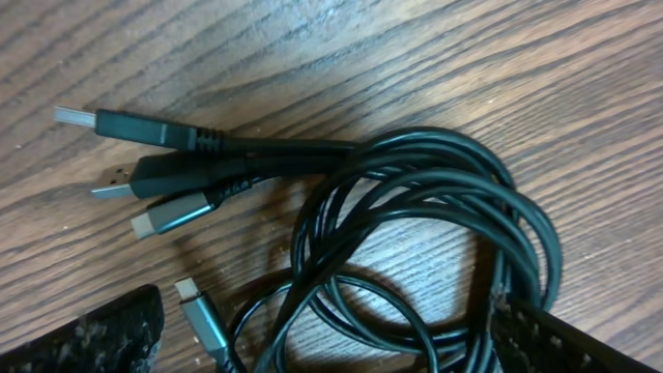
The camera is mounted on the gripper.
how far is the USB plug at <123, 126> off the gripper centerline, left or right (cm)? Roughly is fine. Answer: Left 7 centimetres
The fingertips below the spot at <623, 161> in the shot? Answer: Yes
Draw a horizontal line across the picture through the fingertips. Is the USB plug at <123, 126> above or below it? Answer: Above
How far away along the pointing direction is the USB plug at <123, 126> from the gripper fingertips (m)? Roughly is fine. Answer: About 0.04 metres
